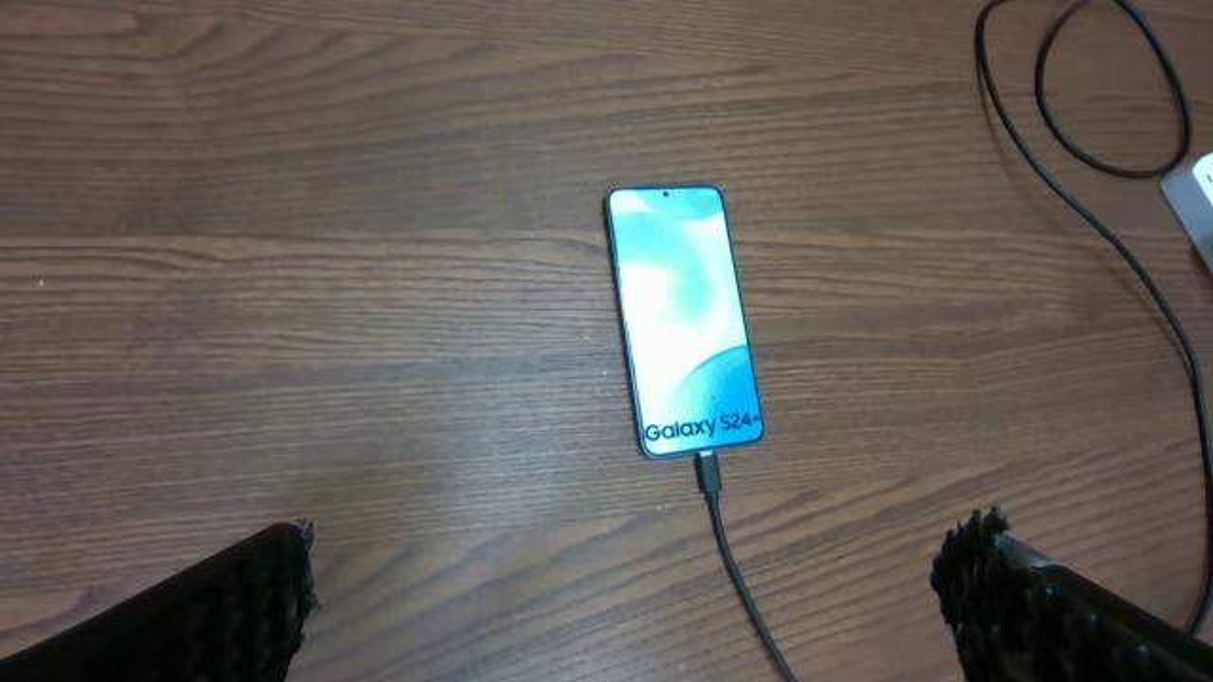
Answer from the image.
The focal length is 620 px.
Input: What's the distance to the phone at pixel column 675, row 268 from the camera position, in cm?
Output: 36.4 cm.
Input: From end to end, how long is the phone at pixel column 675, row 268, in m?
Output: 0.157 m or so.
